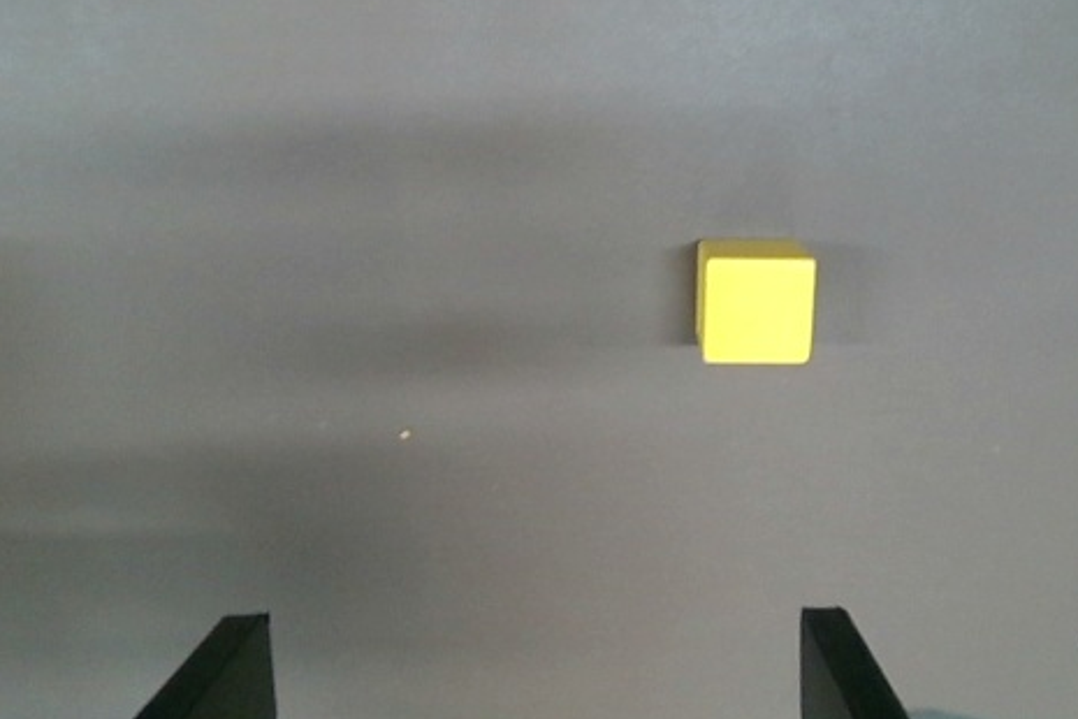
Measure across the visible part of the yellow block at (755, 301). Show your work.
Physical size ≈ 5.3 cm
Edge pixels: (696, 301), (814, 301)
Size in pixels = 814 − 696 = 118 px
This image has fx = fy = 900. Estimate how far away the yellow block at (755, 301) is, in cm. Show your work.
Depth = focal length × physical size ÷ size in pixels = 900 × 5.3 ÷ 118 = 40.4 cm
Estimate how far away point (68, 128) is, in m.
0.450
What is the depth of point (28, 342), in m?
0.479
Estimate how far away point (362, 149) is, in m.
0.447
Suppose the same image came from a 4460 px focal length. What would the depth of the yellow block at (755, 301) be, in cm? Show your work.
Depth = focal length × physical size ÷ size in pixels = 4460 × 5.3 ÷ 118 = 200.3 cm
